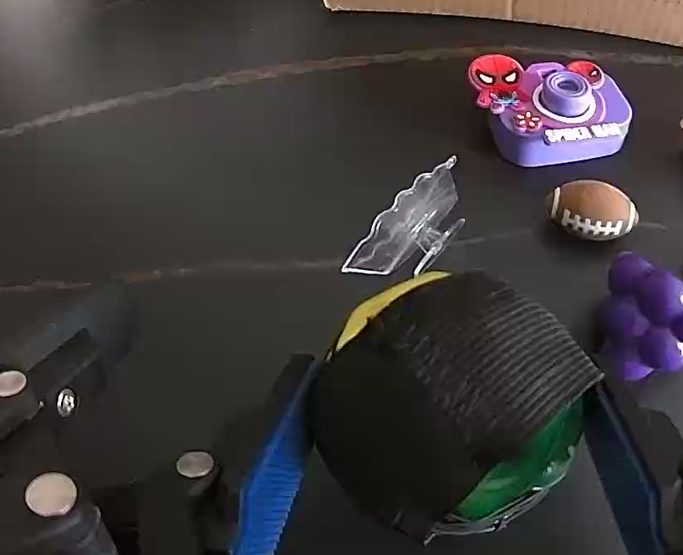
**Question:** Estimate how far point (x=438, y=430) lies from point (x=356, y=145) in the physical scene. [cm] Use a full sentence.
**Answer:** Between point (x=356, y=145) and point (x=438, y=430), the distance is 14 cm.

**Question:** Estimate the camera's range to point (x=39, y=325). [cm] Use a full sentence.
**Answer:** The distance between the lens and point (x=39, y=325) is 9 cm.

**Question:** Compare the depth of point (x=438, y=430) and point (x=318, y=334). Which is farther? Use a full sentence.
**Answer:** Of point (x=438, y=430) and point (x=318, y=334), the camera is farther from point (x=318, y=334).

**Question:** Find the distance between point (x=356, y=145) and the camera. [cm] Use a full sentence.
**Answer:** Point (x=356, y=145) is at a depth of 21 cm.

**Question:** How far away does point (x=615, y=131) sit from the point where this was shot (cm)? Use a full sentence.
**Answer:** Point (x=615, y=131) has a depth from the camera of 16 cm.

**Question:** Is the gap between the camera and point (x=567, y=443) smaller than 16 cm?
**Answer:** Yep

